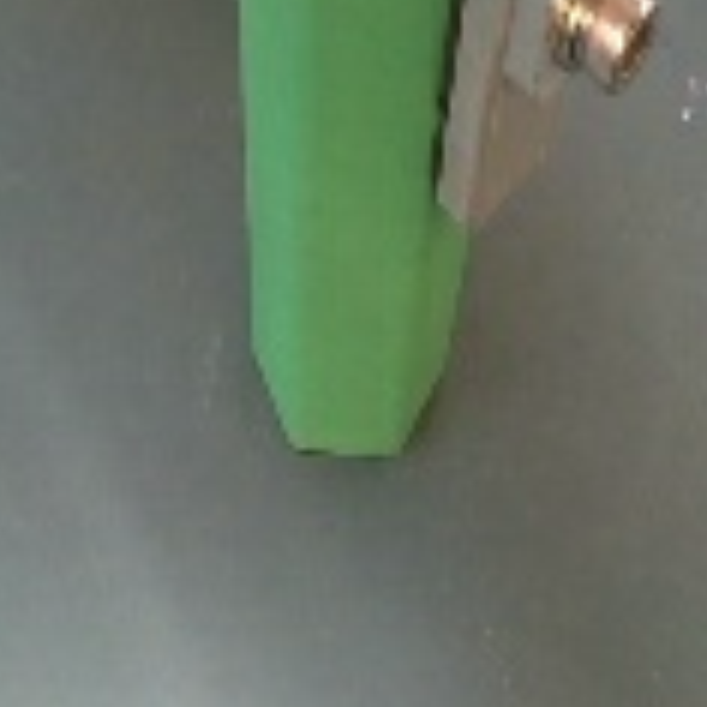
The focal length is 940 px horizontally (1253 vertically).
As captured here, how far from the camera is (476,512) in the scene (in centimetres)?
18.9

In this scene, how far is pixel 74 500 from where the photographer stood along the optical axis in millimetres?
189

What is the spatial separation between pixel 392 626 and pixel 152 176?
0.332 feet

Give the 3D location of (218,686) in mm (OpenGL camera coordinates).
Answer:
(-25, -45, -174)

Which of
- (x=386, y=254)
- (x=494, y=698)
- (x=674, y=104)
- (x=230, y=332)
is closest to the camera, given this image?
(x=386, y=254)

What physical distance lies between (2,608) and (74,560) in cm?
1.5

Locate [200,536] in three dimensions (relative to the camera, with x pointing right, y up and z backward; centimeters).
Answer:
(-3.0, -2.7, -18.6)

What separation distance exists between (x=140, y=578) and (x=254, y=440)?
3.1 centimetres

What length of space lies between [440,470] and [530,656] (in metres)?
0.032

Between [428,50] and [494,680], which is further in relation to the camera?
[494,680]

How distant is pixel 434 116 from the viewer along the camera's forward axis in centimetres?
13.3

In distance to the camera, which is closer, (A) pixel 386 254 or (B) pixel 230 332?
(A) pixel 386 254

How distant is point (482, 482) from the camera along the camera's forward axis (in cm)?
19.2

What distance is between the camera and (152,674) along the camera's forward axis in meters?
0.175

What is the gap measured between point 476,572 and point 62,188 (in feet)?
0.390

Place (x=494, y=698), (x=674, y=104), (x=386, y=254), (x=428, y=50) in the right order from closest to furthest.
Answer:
1. (x=428, y=50)
2. (x=386, y=254)
3. (x=494, y=698)
4. (x=674, y=104)

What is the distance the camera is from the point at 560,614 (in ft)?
0.591

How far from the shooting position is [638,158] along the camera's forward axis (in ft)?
0.752

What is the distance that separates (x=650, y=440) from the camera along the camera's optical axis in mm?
196

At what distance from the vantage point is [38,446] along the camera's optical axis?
19.4 centimetres

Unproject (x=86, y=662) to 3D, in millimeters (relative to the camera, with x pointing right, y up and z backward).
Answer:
(-49, -43, -175)

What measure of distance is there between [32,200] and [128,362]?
0.045m

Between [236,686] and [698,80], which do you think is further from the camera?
[698,80]
